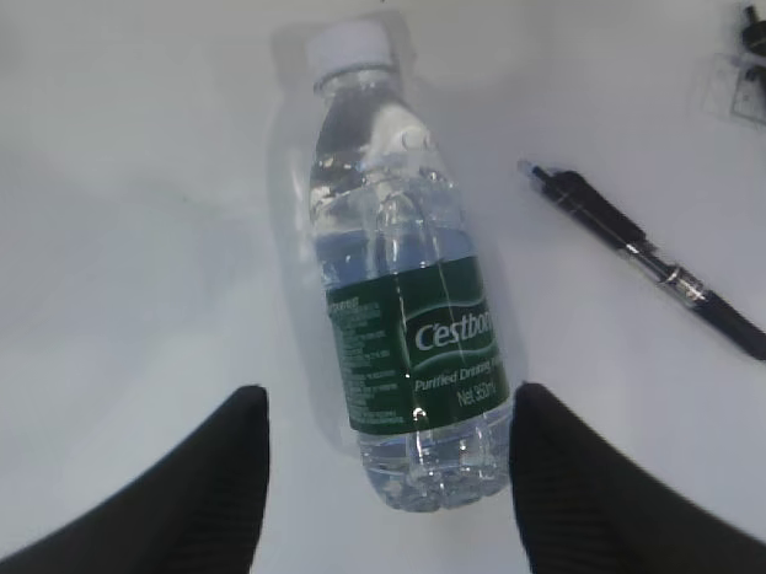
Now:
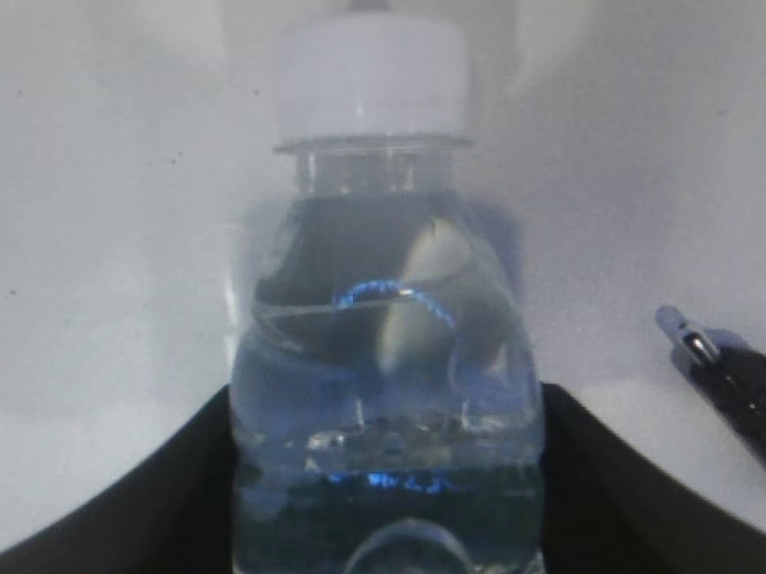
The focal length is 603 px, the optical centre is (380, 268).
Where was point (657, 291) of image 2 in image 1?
[514, 152]
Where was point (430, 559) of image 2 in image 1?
[412, 217]
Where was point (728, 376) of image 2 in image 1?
[558, 186]
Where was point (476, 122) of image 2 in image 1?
[404, 80]
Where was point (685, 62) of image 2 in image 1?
[499, 38]
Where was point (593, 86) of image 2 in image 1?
[457, 56]
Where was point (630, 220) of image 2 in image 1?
[491, 118]
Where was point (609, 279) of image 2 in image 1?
[488, 150]
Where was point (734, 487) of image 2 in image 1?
[584, 255]
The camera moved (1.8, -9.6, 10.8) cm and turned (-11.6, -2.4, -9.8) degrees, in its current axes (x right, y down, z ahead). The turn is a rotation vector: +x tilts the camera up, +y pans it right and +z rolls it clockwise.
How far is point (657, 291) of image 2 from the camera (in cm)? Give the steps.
Same point in image 1: (514, 152)
Lens distortion: small
Without the rotation = (514, 152) rotated by (11.6, 2.4, 9.8) degrees = (580, 46)
Disparity in y = 46 - 291 = -245 px
Pixels from centre = 46 - 268 = -222 px
Depth = (focal length · move down - pixels from centre · move ahead) / disparity = (603 · (-9.6) - (-222) · 10.8) / (-245) = (-5788.8 - (-2397.6)) / (-245) = -3391.2 / (-245) = 13.8 cm
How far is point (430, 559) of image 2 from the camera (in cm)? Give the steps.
Same point in image 1: (412, 217)
Lens distortion: small
Without the rotation = (412, 217) rotated by (11.6, 2.4, 9.8) degrees = (458, 99)
Disparity in y = 99 - 559 = -460 px
Pixels from centre = 99 - 268 = -169 px
Depth = (focal length · move down - pixels from centre · move ahead) / disparity = (603 · (-9.6) - (-169) · 10.8) / (-460) = (-5788.8 - (-1825.2)) / (-460) = -3963.6 / (-460) = 8.6 cm
